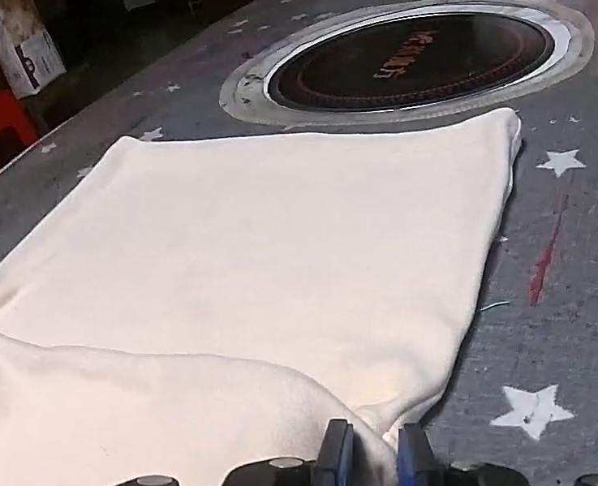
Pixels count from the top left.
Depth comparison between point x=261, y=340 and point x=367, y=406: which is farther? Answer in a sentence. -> Between point x=367, y=406 and point x=261, y=340, the one that lies farther from the camera is point x=261, y=340.
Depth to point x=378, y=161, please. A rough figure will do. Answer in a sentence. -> From the look of it, point x=378, y=161 is 12 inches from the camera.
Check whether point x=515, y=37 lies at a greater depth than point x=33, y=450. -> Yes.
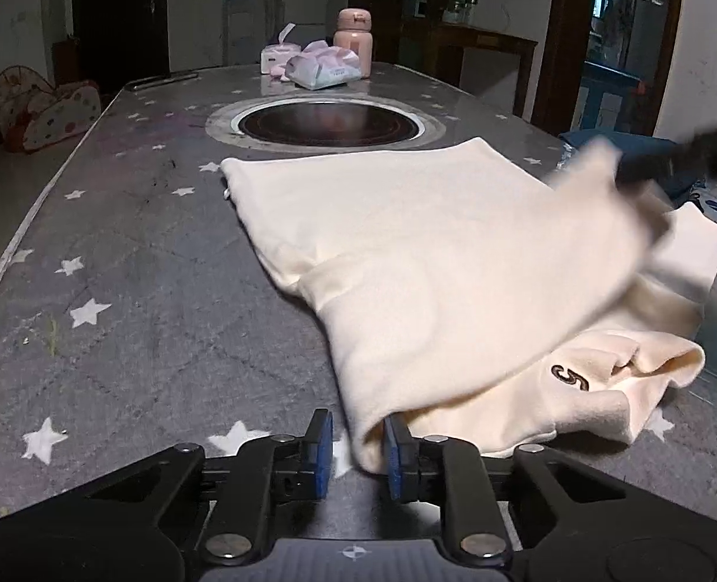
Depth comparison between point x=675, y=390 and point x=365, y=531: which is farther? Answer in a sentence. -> Between point x=365, y=531 and point x=675, y=390, the one that lies farther from the camera is point x=675, y=390.
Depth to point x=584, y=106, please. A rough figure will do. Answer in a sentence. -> From the look of it, point x=584, y=106 is 105 inches from the camera.
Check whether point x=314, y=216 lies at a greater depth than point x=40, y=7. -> No.
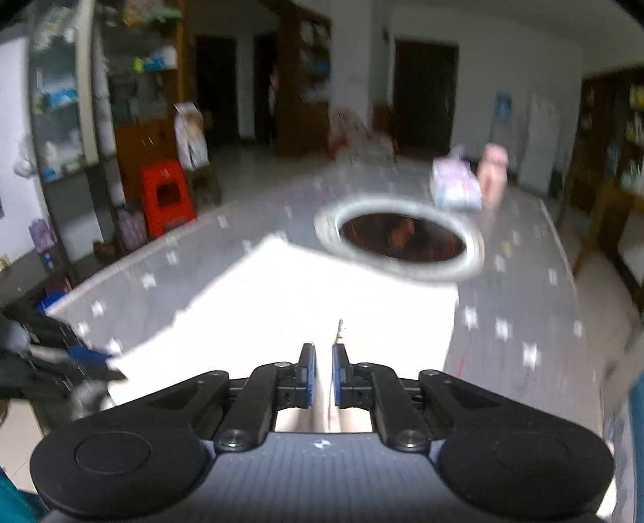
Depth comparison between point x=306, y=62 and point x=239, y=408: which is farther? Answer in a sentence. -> Between point x=239, y=408 and point x=306, y=62, the one that lies farther from the camera is point x=306, y=62.
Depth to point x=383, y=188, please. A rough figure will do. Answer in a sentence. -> From the look of it, point x=383, y=188 is 29 inches from the camera.
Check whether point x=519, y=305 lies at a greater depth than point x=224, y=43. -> No.
